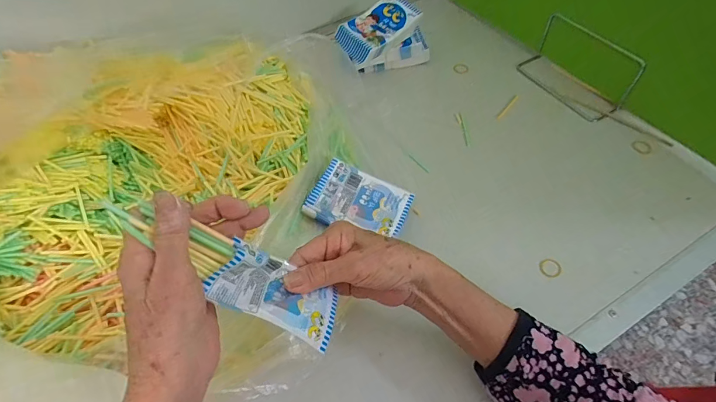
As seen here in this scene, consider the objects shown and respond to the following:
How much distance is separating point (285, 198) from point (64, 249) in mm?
250

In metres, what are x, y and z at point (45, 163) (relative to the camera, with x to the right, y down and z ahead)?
(-0.358, -0.043, 0.431)

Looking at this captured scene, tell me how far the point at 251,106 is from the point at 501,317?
0.385m

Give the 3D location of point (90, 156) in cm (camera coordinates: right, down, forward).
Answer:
(-32.6, -5.4, 45.7)

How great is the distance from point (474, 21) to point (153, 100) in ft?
1.676

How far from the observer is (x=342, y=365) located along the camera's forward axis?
1.132 feet

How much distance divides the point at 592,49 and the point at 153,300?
2.015 ft

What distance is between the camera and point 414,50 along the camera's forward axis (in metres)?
0.567

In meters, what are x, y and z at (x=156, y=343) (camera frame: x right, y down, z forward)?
(-0.112, 0.079, 0.209)

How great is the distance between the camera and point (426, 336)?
0.364m

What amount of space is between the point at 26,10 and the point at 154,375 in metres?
0.759

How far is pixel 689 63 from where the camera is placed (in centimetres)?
40.7

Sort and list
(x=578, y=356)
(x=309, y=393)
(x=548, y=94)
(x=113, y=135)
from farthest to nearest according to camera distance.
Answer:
(x=548, y=94) → (x=113, y=135) → (x=309, y=393) → (x=578, y=356)

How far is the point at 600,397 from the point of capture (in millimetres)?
275

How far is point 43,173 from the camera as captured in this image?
1.399 ft

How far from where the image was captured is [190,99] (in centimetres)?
49.8

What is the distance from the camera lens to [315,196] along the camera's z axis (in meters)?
0.420

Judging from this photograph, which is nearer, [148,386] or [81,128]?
[148,386]

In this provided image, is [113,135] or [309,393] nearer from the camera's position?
[309,393]

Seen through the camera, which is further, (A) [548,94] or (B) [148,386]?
(A) [548,94]

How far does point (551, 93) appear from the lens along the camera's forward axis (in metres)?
0.556

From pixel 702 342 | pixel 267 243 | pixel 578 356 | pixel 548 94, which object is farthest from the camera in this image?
pixel 702 342

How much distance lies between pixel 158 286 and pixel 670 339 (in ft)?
3.422
